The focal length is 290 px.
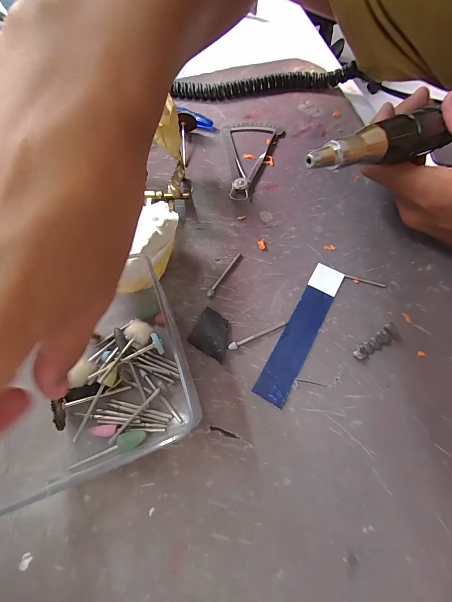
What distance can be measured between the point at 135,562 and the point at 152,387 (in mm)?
85

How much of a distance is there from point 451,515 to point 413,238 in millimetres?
172

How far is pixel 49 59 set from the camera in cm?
9.4

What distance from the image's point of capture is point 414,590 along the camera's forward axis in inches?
5.83

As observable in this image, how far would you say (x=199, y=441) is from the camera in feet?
0.602

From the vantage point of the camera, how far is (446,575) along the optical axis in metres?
0.149

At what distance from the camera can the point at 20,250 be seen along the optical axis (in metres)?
0.085

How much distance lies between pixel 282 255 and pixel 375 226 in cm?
7.9

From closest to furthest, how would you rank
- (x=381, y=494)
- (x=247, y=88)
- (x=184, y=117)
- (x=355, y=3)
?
1. (x=381, y=494)
2. (x=355, y=3)
3. (x=184, y=117)
4. (x=247, y=88)

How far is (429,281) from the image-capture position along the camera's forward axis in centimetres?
20.3

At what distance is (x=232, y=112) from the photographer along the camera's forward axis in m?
0.287

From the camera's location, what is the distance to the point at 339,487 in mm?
168

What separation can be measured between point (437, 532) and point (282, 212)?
219mm

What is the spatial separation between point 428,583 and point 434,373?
10.2 cm

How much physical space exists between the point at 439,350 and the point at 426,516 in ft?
0.301

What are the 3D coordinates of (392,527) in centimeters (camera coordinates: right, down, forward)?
(8.7, 11.7, 15.8)

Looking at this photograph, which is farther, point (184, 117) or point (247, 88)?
point (247, 88)

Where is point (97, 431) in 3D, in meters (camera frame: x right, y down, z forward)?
(-0.074, 0.075, 0.183)

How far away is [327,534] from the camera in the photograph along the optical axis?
0.529 ft

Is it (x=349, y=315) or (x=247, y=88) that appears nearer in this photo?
(x=349, y=315)

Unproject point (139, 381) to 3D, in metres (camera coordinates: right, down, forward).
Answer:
(-0.054, 0.049, 0.193)

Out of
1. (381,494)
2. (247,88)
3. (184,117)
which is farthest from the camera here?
(247,88)

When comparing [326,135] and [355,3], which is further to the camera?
[326,135]
